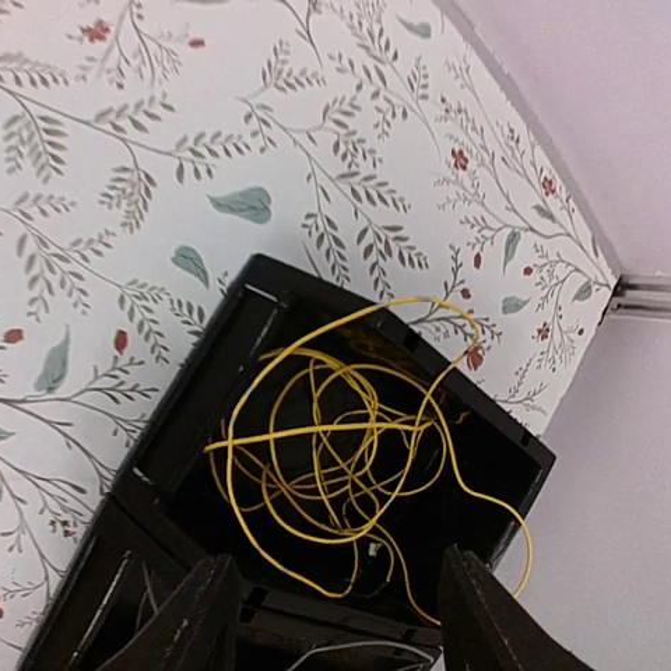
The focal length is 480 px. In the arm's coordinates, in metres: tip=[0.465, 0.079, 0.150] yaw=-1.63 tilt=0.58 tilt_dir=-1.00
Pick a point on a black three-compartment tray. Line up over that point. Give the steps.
Black three-compartment tray: at (165, 517)
Where the gripper would land: (217, 443)
Offset right in the picture ≈ -0.026 m
Offset up in the picture ≈ -0.026 m
Picture right, in the arm's axes = (cos(yaw), sin(yaw)) = (cos(-1.63), sin(-1.63)) = (-0.059, -0.998)
Picture up, in the arm's axes = (-sin(yaw), cos(yaw)) = (0.998, -0.059)
Move = offset right · picture right + offset up · picture up = -0.026 · (-0.059, -0.998) + (-0.026) · (0.998, -0.059) = (-0.024, 0.027) m
New position = tip + move = (0.465, 0.079) + (-0.024, 0.027) = (0.441, 0.106) m
Length of the move = √((-0.024)² + 0.027²) = 0.036 m
Lined up before the move (within 0.02 m)? 0.036 ≥ 0.02, so no
